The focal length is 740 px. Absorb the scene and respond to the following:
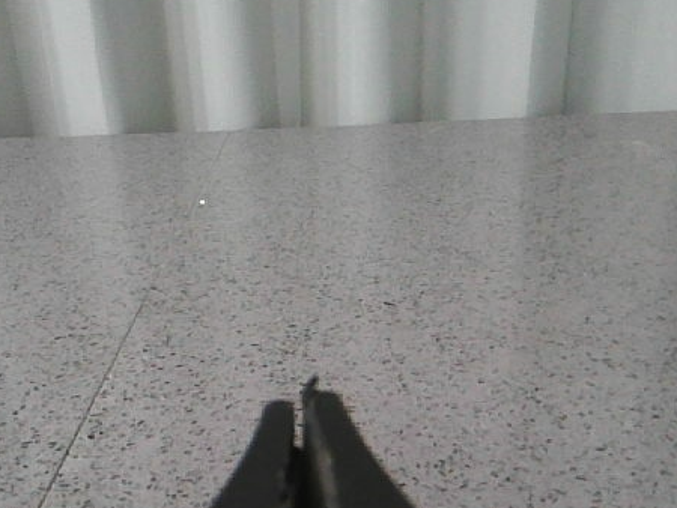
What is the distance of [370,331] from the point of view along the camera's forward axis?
0.336m

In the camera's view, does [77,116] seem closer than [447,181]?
No

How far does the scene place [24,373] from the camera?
0.310m

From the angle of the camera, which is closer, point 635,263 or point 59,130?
point 635,263

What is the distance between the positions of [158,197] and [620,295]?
306 millimetres

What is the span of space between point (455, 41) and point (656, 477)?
514mm

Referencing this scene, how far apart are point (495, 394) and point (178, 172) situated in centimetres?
35.4

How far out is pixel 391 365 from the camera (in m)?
0.310

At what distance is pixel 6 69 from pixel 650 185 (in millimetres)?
570

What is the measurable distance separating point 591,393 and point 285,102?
18.84 inches

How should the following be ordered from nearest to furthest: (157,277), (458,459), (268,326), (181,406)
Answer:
1. (458,459)
2. (181,406)
3. (268,326)
4. (157,277)

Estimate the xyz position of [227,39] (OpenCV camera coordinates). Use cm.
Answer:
(-9.9, -19.2, 65.7)

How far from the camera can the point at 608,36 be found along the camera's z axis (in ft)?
2.267

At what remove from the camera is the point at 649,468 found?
0.253 m

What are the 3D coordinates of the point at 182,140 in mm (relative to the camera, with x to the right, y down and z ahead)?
(-139, -102, 654)

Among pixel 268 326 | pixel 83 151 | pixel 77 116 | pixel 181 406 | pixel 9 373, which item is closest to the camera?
pixel 181 406

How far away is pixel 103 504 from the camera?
23.8 centimetres

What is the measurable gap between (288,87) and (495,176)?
24.9 cm

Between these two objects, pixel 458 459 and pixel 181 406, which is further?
pixel 181 406

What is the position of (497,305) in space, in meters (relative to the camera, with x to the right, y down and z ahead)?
(0.075, 0.024, 0.356)

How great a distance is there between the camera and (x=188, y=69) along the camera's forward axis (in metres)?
0.687

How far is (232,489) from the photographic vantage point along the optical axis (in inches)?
3.36

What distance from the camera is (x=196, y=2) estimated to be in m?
0.648
